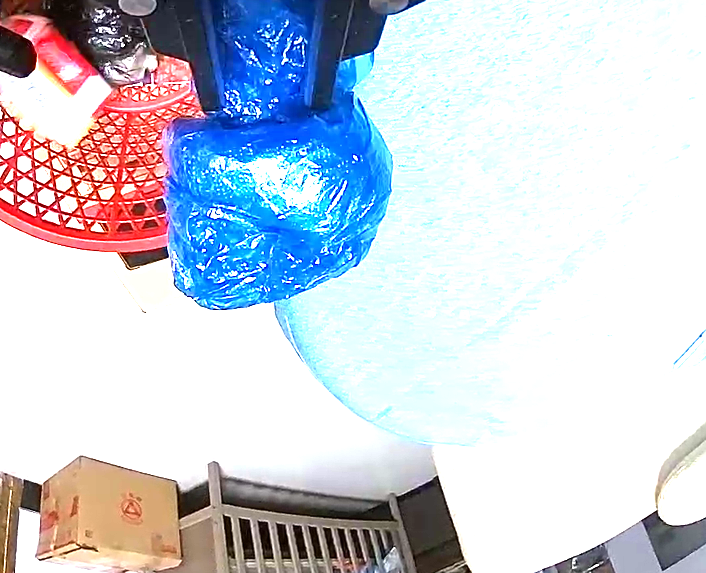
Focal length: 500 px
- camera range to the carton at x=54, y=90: 24.6 cm
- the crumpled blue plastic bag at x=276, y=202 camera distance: 11.0 cm
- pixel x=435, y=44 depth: 20.4 cm
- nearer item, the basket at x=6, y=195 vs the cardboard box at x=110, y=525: The basket
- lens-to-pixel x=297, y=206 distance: 11.1 cm
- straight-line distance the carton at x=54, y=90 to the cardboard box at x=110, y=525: 175.0 cm
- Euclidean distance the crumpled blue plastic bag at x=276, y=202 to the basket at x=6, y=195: 26.4 cm
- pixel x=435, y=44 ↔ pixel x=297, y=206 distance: 14.0 cm
